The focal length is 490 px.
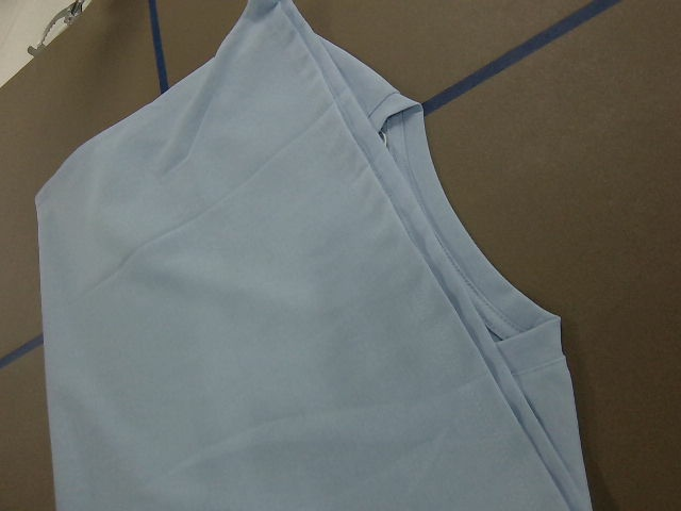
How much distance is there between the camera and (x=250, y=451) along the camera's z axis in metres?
0.30

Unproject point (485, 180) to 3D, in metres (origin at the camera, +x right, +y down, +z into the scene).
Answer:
(0.084, -0.043, 0.288)

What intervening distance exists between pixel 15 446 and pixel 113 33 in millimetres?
436

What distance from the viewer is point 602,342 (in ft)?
0.77

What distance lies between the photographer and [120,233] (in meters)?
0.43

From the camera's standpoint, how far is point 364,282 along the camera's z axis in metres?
0.30

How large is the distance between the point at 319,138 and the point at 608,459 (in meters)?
0.26

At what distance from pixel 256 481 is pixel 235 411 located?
0.04 meters

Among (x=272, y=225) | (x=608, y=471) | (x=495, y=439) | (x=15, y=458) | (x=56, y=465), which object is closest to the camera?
(x=608, y=471)

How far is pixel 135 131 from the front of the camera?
0.47m

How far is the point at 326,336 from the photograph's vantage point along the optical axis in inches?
11.93

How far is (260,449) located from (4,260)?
1.270 feet

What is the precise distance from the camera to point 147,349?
37.2cm

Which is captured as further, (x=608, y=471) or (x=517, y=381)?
(x=517, y=381)

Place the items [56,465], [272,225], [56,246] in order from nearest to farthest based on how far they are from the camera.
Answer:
[272,225] < [56,465] < [56,246]

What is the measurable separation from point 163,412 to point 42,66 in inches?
19.94

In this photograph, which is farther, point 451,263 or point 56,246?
point 56,246

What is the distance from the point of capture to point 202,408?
331mm

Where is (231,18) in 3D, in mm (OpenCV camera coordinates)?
(-103, -219, 458)

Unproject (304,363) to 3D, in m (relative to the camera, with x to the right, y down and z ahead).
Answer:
(-0.023, 0.068, 0.305)

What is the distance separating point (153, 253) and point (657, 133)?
35.5 cm

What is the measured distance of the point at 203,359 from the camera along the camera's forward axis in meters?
0.34

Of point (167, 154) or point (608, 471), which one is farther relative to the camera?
point (167, 154)
